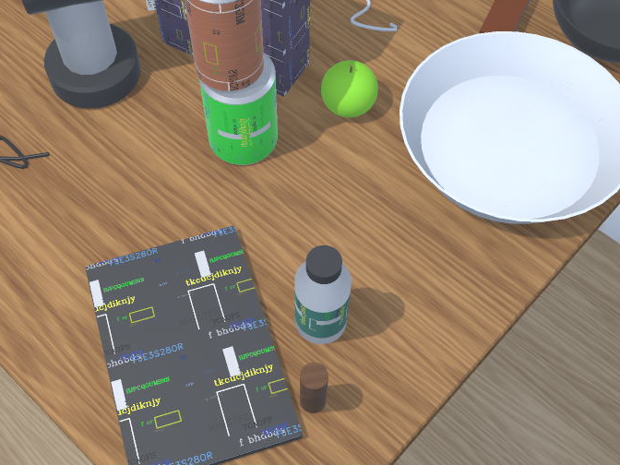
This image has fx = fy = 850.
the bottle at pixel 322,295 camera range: 712mm
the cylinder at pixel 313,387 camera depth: 704mm
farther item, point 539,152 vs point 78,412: point 539,152
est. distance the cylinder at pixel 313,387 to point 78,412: 220mm
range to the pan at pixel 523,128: 912mm
